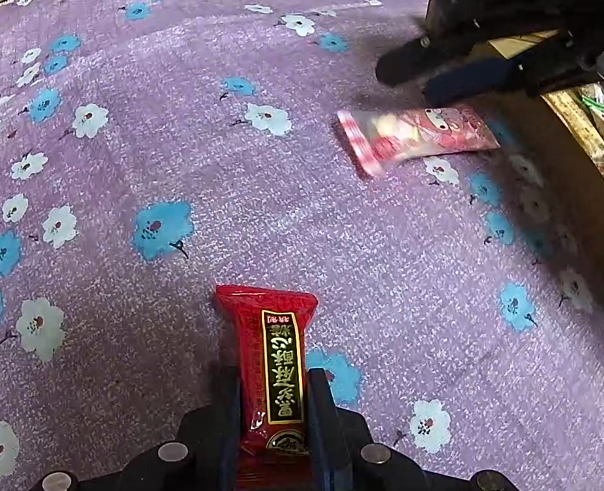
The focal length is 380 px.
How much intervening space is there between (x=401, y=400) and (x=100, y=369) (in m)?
0.110

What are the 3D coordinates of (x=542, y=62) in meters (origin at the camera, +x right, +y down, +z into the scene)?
(0.133, -0.102, 0.162)

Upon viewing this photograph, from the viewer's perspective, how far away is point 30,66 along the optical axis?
0.658 ft

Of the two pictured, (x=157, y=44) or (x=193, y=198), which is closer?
(x=193, y=198)

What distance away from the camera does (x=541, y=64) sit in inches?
6.44

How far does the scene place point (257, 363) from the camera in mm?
111

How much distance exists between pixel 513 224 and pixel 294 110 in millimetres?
132

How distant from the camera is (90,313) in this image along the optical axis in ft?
0.417

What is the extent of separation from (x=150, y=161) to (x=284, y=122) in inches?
2.80

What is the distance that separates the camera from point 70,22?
23.1cm

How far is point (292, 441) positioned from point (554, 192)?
0.215m

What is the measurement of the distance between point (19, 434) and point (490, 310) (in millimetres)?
198

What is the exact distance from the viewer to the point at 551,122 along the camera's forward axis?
19.4 centimetres

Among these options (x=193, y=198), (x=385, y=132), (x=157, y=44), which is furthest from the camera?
(x=157, y=44)

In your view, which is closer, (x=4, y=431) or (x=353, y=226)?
(x=4, y=431)

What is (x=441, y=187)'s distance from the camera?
0.611 ft

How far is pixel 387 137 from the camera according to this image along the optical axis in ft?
0.601

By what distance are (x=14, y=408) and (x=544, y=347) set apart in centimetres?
22.5

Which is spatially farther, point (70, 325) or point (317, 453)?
point (70, 325)

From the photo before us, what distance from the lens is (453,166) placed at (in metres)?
0.197

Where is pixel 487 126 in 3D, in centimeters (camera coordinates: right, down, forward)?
(12.4, -8.0, 22.5)

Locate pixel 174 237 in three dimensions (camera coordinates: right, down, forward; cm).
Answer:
(-5.1, -0.4, 14.8)

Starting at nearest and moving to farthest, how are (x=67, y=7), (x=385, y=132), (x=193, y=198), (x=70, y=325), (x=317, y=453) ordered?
(x=317, y=453) < (x=70, y=325) < (x=193, y=198) < (x=385, y=132) < (x=67, y=7)
